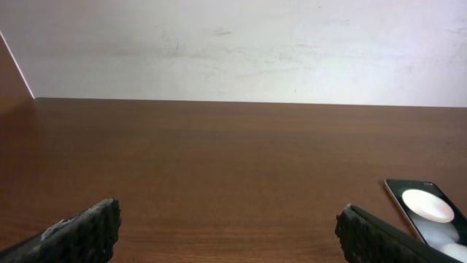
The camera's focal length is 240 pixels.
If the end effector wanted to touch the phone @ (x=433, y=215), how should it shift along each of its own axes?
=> right: 10.0 in, down: 6.0 in, forward: 5.9 in
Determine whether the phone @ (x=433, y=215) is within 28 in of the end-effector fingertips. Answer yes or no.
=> yes
